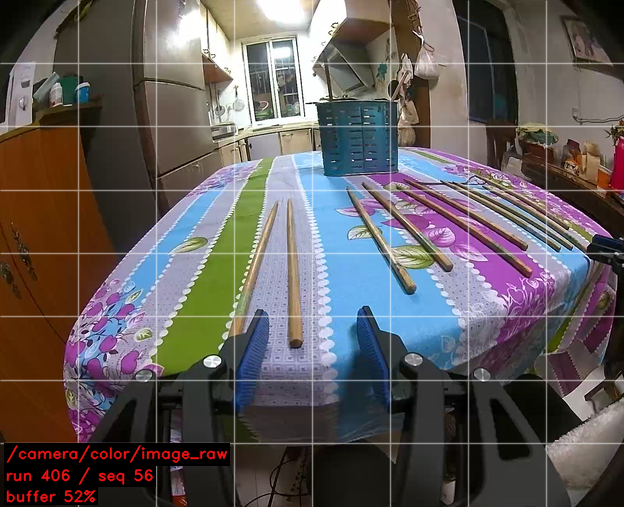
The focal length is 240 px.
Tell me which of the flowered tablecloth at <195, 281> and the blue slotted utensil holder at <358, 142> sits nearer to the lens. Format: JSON {"value": "flowered tablecloth"}
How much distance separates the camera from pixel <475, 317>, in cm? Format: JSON {"value_cm": 11.7}
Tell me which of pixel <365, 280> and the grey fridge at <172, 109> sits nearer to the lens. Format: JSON {"value": "pixel <365, 280>"}
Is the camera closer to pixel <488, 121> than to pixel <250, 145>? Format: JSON {"value": true}
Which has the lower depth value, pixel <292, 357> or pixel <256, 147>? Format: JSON {"value": "pixel <292, 357>"}
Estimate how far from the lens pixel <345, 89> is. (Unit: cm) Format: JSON {"value_cm": 225.1}
